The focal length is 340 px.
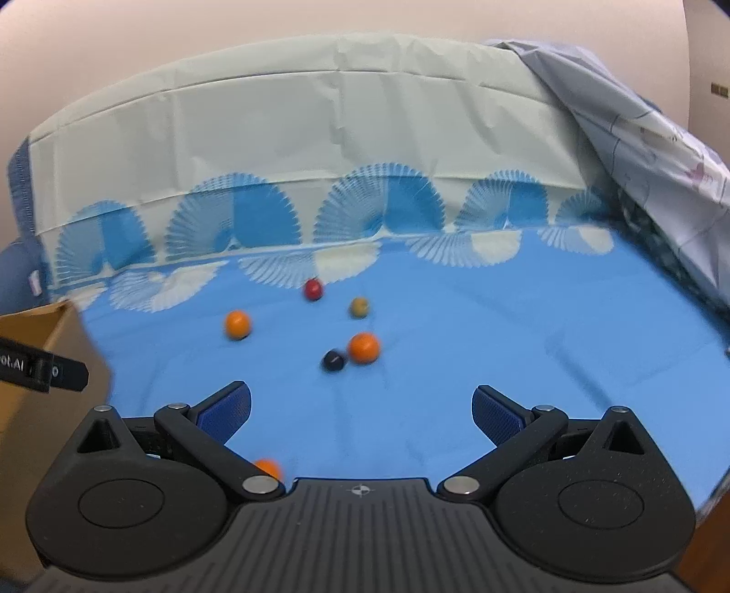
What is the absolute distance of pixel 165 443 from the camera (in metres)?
0.077

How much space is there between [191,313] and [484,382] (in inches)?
17.02

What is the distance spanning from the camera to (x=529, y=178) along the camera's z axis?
2.202 feet

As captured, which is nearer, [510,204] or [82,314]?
[82,314]

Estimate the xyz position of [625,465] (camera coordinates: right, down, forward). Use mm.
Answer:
(56, 34, 51)

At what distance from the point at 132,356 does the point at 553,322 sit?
61.2 cm

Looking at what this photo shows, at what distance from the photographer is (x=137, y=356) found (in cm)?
41.6

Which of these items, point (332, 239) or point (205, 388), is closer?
point (205, 388)

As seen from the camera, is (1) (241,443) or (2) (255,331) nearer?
(1) (241,443)

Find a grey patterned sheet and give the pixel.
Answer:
(639,137)

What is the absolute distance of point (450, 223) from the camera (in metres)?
0.682

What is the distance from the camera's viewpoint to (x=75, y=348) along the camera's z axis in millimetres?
300

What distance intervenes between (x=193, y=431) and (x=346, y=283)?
18.72 inches

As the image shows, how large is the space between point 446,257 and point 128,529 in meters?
0.606

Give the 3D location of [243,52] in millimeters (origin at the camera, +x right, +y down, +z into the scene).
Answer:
(-221, -475, 486)

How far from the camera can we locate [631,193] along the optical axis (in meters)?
0.622

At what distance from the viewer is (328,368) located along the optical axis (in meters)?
0.394

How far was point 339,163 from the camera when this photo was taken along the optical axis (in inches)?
23.66
